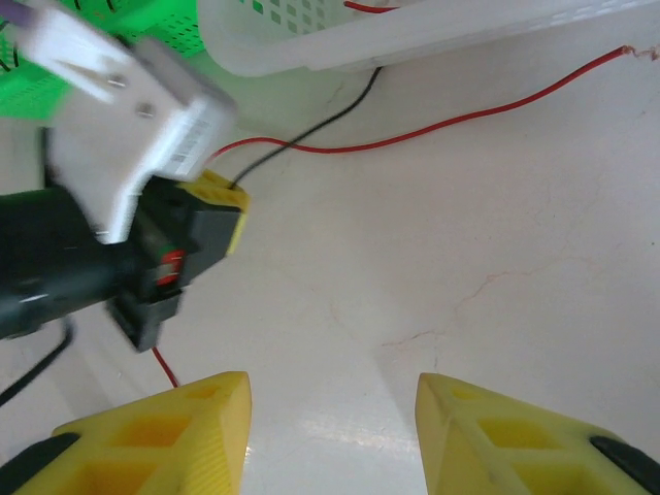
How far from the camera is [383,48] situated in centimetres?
17.1

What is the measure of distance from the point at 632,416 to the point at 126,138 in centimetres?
27.7

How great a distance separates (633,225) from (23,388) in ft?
1.857

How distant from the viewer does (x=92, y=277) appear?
168 mm

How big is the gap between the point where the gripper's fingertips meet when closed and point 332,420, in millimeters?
213

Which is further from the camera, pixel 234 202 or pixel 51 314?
pixel 234 202

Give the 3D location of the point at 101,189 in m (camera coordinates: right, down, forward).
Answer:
(-0.089, -0.023, 0.159)

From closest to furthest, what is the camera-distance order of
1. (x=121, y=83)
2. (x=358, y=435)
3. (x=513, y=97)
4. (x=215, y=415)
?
1. (x=215, y=415)
2. (x=121, y=83)
3. (x=513, y=97)
4. (x=358, y=435)

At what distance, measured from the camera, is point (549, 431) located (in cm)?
6.6

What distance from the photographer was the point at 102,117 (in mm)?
152

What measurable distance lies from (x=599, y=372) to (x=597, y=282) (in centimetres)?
5.0

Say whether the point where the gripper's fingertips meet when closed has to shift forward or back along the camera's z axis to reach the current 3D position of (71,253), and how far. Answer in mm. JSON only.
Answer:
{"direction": "forward", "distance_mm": 66}

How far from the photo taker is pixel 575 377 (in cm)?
22.4

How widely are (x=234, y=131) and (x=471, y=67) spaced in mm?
183

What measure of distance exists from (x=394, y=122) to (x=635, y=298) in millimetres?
172

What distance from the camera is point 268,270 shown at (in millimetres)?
312

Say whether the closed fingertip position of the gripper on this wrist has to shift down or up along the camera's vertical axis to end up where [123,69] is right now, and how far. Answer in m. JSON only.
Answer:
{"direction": "up", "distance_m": 0.097}

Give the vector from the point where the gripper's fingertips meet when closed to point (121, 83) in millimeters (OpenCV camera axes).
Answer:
(-76, -93, 51)

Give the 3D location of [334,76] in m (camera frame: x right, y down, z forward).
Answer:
(0.005, -0.122, 0.290)

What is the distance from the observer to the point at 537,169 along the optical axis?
0.233 m

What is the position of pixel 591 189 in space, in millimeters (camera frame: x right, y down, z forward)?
(145, -32, 222)

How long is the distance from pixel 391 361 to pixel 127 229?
0.595 ft

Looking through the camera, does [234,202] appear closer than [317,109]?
Yes

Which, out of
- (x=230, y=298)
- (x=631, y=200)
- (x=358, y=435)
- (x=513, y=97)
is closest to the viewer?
(x=631, y=200)

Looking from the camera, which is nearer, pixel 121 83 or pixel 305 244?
pixel 121 83

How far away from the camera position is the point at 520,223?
23.7 centimetres

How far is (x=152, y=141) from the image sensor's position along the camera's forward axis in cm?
14.5
